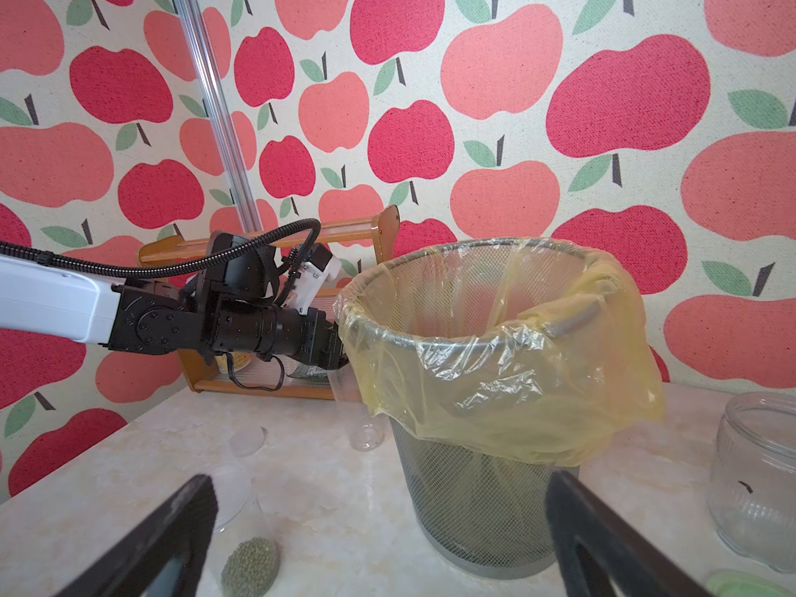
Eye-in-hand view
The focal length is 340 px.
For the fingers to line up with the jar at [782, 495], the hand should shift 13.1 inches right.
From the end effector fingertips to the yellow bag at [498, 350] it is 6.0 inches.
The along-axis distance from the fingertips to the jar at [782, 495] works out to 5.0 inches.
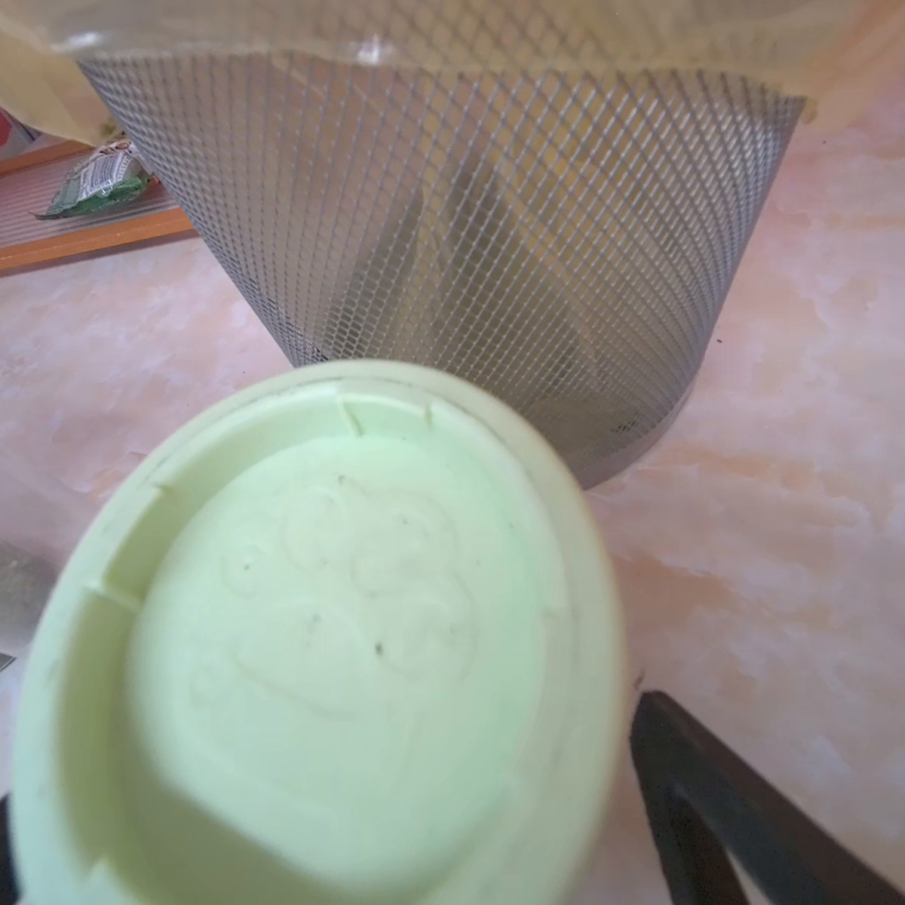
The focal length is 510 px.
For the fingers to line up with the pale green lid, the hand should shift 0.3 inches left.
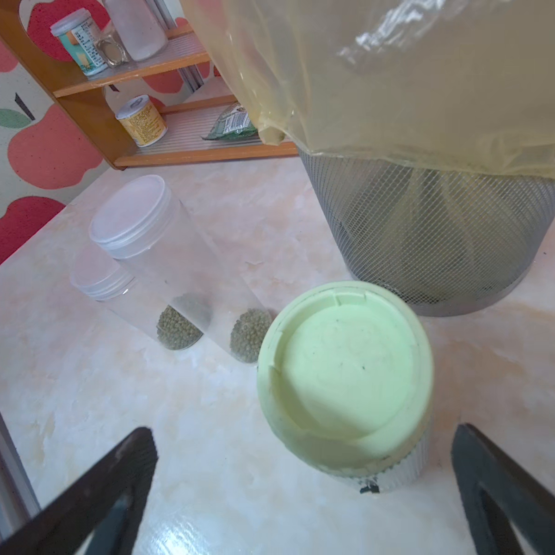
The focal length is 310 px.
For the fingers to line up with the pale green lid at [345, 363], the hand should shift 0.7 inches right.
